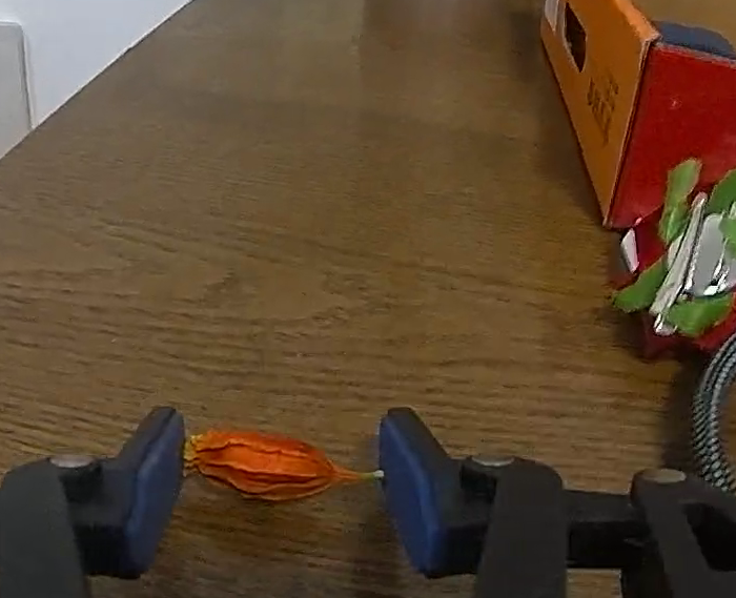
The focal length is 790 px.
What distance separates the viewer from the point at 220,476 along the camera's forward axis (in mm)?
171

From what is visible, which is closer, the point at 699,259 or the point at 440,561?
the point at 440,561

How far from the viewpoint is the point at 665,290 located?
0.219 metres

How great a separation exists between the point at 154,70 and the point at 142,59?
0.019m

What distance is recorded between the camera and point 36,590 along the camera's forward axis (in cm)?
6.9

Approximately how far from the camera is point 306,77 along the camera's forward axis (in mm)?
377

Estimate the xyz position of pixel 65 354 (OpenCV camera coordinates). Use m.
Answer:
(-0.083, 0.016, 0.206)

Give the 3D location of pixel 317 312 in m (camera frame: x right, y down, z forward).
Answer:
(-0.015, 0.004, 0.233)

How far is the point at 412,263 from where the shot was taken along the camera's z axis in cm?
25.7

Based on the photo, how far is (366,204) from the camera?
284 millimetres

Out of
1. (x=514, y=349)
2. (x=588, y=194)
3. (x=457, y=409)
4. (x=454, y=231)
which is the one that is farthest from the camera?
(x=588, y=194)

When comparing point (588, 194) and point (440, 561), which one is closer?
point (440, 561)

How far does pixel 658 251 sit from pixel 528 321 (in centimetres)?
4.8

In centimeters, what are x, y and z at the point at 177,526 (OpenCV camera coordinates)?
(-4.2, 5.1, 16.8)

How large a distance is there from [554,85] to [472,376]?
9.38 inches

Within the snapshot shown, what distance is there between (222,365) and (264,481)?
0.049m

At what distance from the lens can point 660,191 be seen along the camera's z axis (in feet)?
0.881

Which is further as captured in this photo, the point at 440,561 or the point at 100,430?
the point at 100,430

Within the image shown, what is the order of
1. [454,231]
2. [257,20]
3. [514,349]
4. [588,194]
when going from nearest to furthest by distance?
[514,349]
[454,231]
[588,194]
[257,20]

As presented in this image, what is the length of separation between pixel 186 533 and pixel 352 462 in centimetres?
4.4

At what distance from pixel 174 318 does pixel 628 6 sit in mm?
198

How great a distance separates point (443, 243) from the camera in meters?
0.268

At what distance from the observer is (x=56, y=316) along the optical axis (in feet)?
0.715
